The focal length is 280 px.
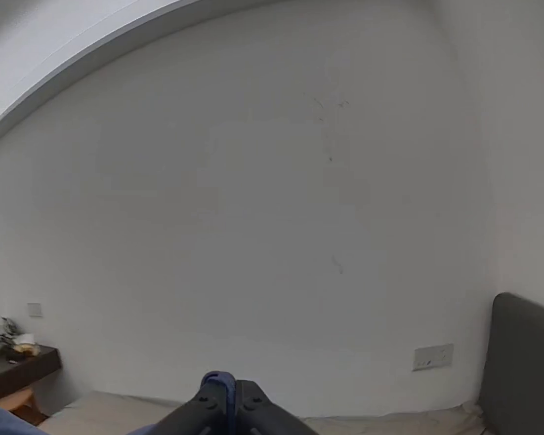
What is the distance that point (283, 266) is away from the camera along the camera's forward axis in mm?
1032

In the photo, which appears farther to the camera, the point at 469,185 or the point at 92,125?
the point at 92,125

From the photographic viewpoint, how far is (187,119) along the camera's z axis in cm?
113.4

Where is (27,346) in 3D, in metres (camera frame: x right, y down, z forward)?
(-1.399, 0.695, 1.066)

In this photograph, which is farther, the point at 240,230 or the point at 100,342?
the point at 100,342

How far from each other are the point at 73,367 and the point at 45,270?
614 millimetres

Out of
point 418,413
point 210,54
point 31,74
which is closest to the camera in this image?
point 418,413

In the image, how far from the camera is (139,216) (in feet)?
3.779

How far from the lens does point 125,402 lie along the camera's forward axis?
1.059 m

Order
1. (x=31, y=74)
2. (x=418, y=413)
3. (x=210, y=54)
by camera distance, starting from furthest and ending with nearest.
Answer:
(x=31, y=74)
(x=210, y=54)
(x=418, y=413)

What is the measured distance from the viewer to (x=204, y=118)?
1120 millimetres

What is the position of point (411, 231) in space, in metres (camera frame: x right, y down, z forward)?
(0.508, 0.033, 0.957)

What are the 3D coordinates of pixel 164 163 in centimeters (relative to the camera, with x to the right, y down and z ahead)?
(-45.2, -24.3, 114.2)

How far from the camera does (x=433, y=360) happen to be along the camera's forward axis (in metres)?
0.902

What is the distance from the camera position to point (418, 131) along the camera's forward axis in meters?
0.970

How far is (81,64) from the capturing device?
1.177m

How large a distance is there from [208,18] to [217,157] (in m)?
0.741

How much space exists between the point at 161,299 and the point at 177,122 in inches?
30.70

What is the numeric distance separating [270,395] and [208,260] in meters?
0.621

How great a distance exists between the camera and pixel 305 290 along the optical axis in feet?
3.320

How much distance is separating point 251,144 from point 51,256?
4.180 feet

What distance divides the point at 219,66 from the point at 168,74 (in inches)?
9.86
